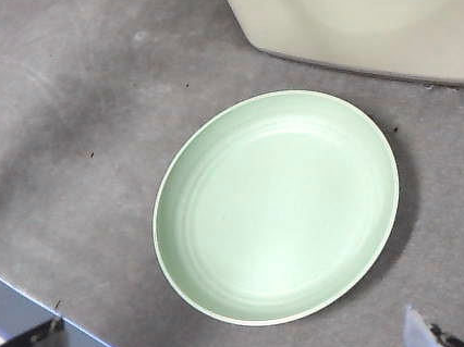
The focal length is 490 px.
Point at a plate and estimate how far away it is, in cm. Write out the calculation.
Pixel: (277, 205)
Opposite edges: (183, 299), (367, 116)
Size in pixels = √((367 - 183)² + (299 - 116)²) = 260 px
True size ≈ 19.5 cm
Distance = focal length · true size / size in pixels = 490 · 19.5 / 260 = 36.8 cm
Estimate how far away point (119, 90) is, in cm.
52.0
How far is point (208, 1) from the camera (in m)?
0.520
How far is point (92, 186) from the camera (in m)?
0.482
